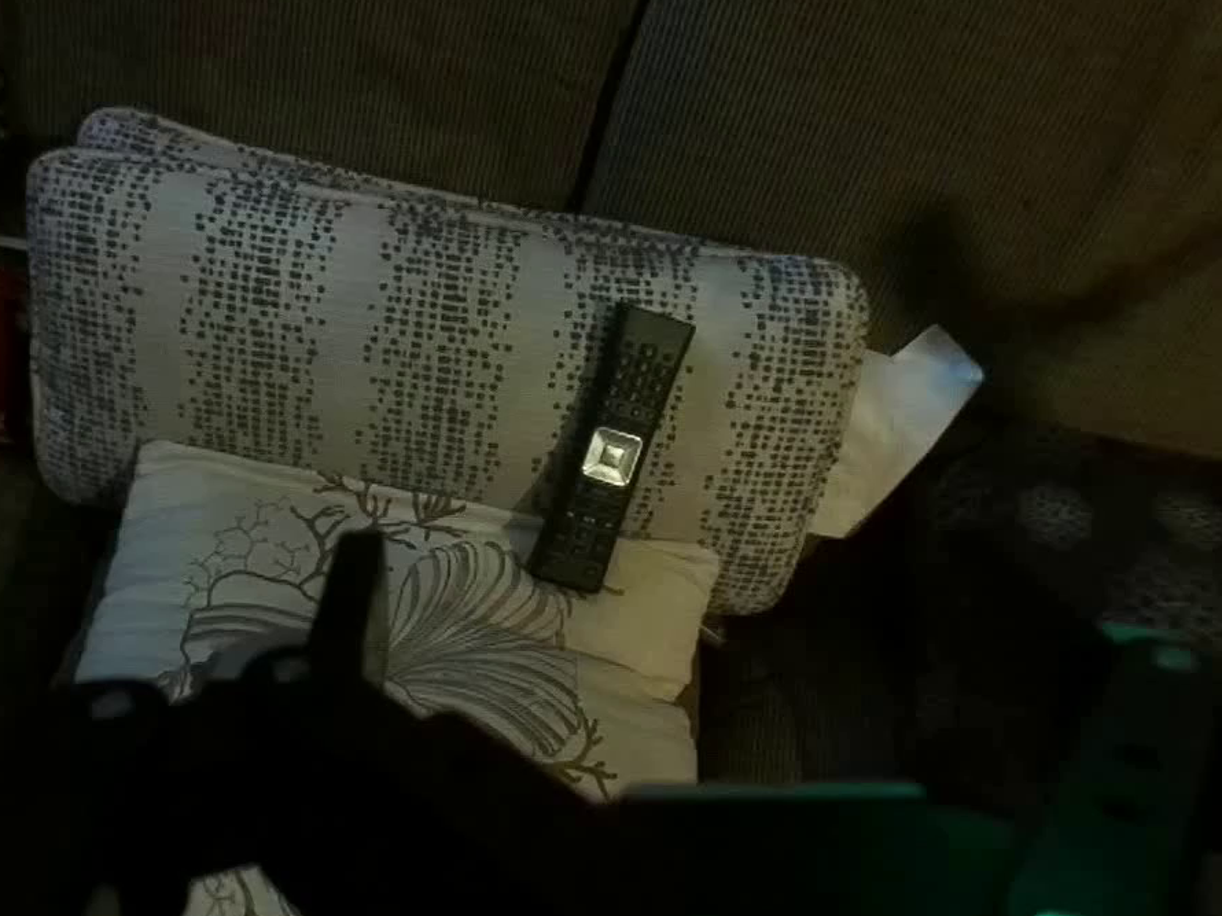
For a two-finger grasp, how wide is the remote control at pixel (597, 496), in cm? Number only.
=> 4.7
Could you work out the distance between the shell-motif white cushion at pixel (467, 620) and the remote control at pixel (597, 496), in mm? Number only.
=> 118
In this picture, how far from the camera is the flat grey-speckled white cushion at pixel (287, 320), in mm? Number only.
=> 642
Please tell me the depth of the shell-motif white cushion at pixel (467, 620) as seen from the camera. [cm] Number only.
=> 66.1
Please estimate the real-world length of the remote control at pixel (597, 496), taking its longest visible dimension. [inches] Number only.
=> 7.4
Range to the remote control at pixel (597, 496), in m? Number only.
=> 0.652
